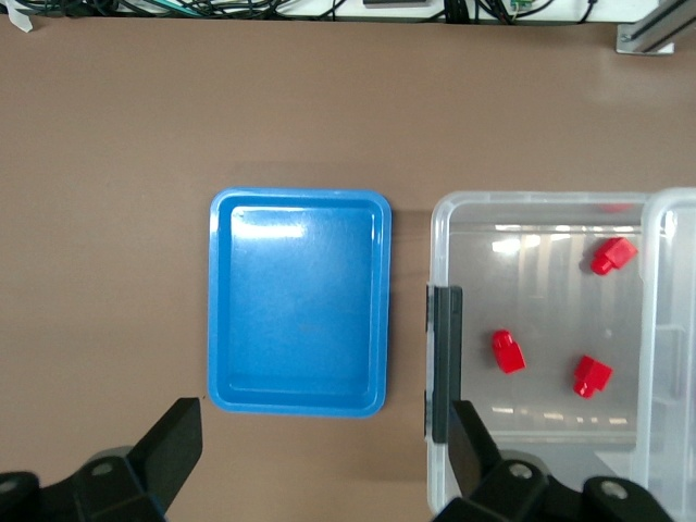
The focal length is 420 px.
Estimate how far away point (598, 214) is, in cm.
54.7
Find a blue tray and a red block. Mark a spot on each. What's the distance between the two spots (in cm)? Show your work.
Blue tray: pixel (298, 310), depth ~ 64.6 cm
Red block: pixel (506, 350), depth ~ 60.5 cm
Gap across the image ~ 30.9 cm
Depth gap = 64.6 - 60.5 = 4.1 cm
Total distance = sqrt(gap across the image**2 + depth gap**2) = sqrt(30.9**2 + 4.1**2) = 31.2 cm
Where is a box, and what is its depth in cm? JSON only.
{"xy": [516, 250], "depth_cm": 62.9}
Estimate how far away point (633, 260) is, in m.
0.625
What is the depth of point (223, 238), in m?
0.630
